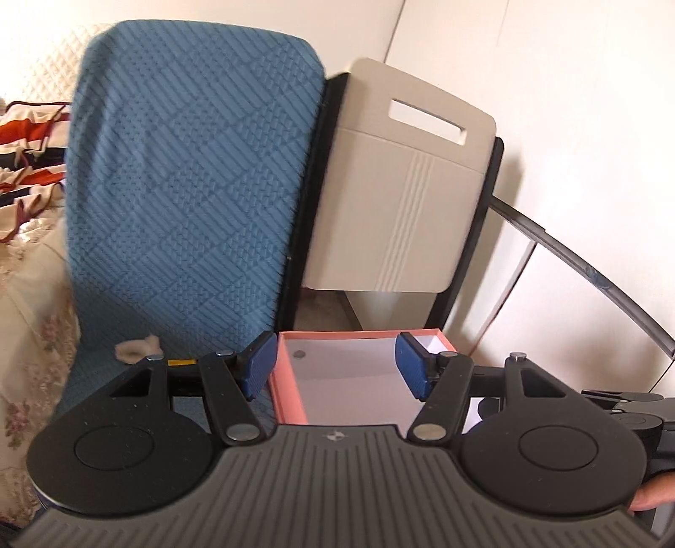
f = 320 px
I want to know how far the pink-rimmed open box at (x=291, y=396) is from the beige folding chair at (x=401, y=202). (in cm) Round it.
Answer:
They're about 33 cm apart.
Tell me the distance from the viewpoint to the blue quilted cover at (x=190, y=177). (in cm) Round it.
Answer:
It's roughly 39 cm from the lens.
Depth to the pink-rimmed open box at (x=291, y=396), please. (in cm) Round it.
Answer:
Maybe 40 cm.
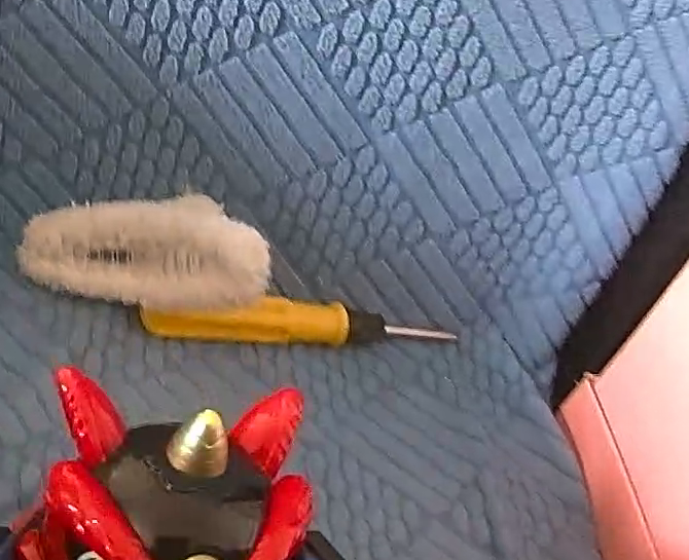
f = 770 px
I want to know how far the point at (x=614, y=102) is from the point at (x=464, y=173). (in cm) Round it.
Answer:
They're about 8 cm apart.
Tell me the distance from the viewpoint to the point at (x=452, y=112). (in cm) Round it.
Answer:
It's roughly 34 cm from the lens.
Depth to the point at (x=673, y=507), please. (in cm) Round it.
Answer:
Maybe 32 cm.
